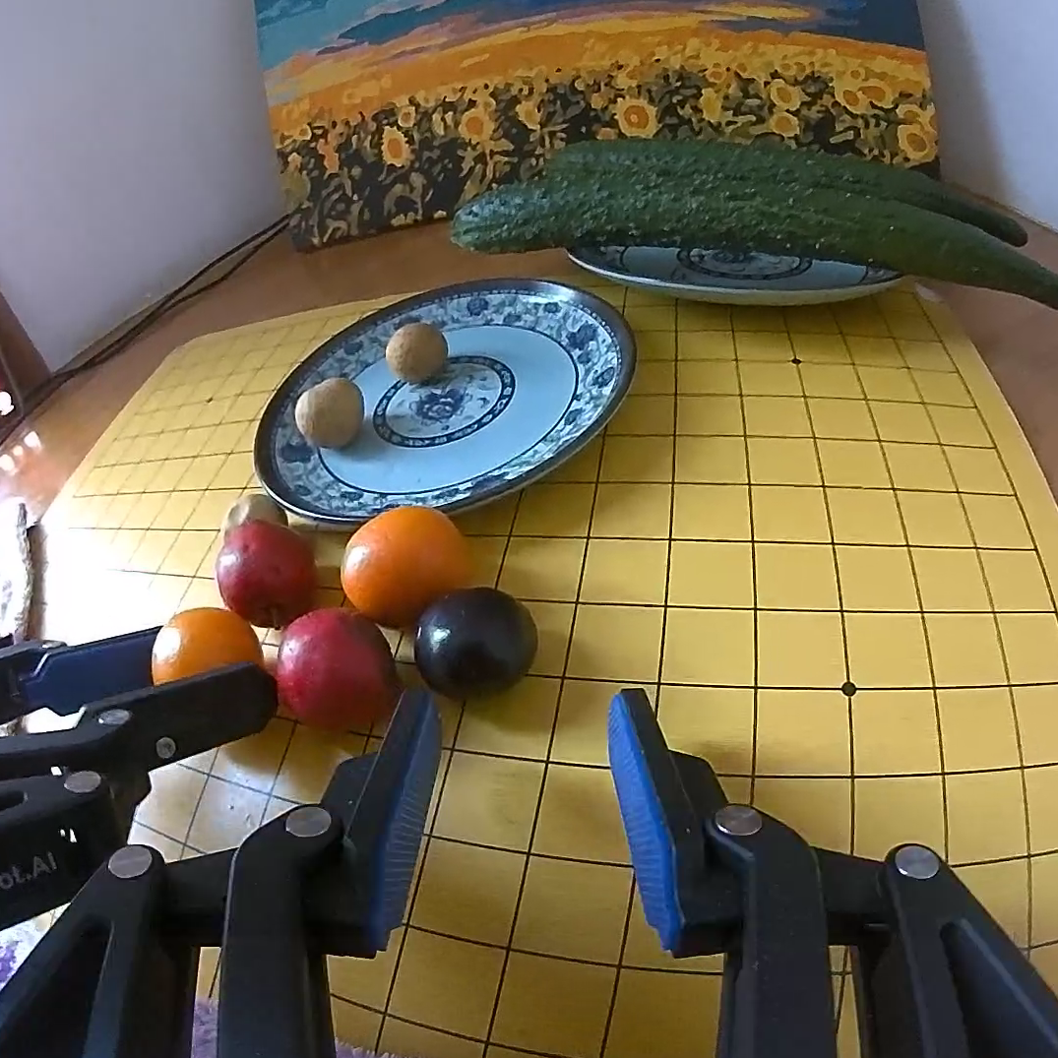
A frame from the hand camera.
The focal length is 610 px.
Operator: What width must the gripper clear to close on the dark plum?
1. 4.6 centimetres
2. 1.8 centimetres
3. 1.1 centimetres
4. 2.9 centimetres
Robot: 4. 2.9 centimetres
